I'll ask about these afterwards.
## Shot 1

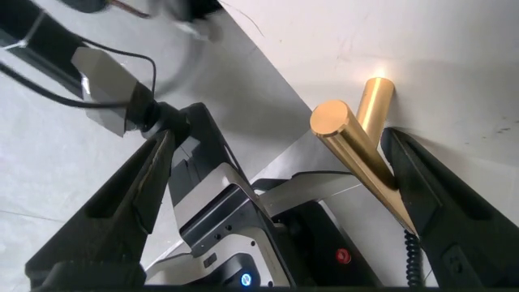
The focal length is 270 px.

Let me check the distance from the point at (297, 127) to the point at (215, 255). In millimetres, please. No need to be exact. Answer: 539
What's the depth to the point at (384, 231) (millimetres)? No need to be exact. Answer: 628
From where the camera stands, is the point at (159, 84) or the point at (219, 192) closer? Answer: point at (219, 192)
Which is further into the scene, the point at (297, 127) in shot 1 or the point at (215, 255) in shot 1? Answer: point at (297, 127) in shot 1
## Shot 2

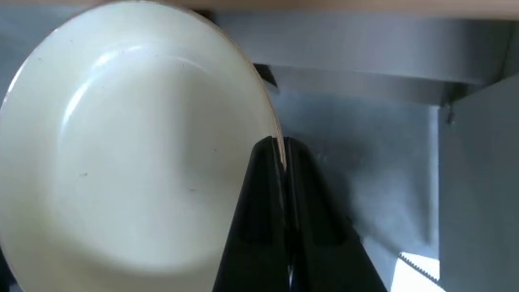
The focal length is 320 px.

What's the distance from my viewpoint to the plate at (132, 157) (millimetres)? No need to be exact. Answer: 174
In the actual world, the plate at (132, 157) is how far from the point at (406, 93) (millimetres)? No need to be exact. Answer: 682
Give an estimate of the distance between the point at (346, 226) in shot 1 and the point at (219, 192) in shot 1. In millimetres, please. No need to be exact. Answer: 361
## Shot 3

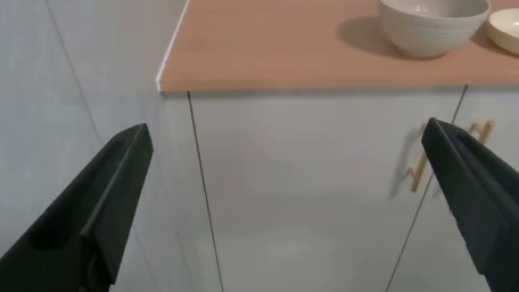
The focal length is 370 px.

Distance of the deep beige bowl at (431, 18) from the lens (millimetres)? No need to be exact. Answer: 451
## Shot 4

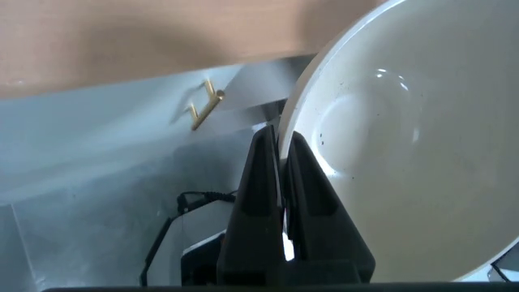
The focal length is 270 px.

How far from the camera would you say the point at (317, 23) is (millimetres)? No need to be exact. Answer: 289
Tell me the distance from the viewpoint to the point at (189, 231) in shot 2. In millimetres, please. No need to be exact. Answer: 169
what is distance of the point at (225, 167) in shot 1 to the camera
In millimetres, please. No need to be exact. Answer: 541
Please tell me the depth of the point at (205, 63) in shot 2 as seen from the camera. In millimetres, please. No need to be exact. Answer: 158
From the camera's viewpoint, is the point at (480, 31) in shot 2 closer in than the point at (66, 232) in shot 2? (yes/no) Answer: no
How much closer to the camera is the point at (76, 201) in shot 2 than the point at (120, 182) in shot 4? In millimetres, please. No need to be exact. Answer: 643
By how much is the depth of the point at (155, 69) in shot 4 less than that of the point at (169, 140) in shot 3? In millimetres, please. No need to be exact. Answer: 320
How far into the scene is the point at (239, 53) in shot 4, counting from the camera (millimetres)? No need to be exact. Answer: 234
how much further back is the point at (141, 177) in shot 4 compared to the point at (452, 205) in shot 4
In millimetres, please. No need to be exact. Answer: 696
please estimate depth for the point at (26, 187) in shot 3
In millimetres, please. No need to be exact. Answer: 208
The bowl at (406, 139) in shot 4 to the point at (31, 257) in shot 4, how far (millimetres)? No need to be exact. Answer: 931
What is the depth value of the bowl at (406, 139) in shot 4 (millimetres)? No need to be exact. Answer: 168
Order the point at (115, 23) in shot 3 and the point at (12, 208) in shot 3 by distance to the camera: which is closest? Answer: point at (12, 208) in shot 3
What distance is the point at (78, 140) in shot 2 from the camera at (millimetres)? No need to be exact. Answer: 178
